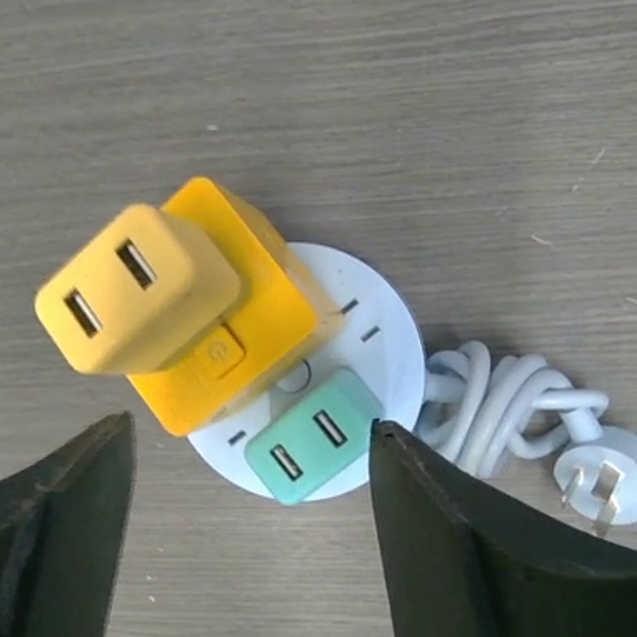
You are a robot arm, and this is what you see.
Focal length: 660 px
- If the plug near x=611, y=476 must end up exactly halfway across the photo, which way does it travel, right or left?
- left
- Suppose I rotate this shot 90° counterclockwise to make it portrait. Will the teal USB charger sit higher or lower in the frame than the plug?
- lower
